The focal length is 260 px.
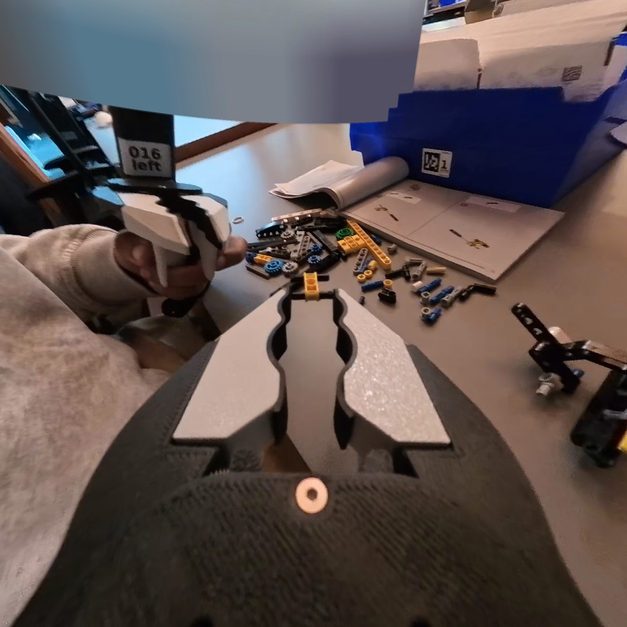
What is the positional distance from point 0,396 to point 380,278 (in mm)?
268

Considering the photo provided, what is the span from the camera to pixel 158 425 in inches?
2.59

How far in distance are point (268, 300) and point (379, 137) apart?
0.366 m

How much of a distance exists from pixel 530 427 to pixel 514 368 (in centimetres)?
3.7

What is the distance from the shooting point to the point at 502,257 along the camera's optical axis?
0.759 ft

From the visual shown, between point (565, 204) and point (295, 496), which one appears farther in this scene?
point (565, 204)

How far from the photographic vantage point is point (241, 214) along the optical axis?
0.404 meters

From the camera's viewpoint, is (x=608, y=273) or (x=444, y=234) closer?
(x=608, y=273)

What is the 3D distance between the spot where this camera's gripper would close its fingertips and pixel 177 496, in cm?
11.7

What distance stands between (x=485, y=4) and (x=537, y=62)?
273mm

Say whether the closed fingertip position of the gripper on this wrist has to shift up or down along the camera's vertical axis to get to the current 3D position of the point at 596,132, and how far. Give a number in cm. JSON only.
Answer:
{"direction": "up", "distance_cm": 13.7}

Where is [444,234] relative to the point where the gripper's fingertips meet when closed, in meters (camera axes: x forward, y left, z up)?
(0.115, -0.133, 0.066)

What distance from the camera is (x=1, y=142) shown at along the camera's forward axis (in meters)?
1.200

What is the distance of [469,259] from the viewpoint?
23.7cm

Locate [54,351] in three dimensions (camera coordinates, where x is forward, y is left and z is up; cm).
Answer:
(18.5, 18.2, -2.7)

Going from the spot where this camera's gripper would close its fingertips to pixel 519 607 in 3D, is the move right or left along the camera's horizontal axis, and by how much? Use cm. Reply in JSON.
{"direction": "right", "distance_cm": 3.0}

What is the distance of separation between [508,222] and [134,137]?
0.352 meters

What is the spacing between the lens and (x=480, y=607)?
0.038 m

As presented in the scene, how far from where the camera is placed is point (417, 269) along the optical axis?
9.44 inches

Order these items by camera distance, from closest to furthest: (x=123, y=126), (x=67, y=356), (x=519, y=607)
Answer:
(x=519, y=607) → (x=67, y=356) → (x=123, y=126)

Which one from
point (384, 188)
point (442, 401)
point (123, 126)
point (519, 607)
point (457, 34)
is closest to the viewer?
point (519, 607)

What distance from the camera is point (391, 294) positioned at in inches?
8.85

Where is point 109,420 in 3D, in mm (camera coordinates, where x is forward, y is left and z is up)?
(163, 126, -66)

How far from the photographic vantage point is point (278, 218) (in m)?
0.355

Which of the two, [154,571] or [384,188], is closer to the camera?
[154,571]

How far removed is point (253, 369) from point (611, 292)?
0.262 metres

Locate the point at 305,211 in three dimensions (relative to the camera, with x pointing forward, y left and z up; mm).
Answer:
(353, 10, 136)
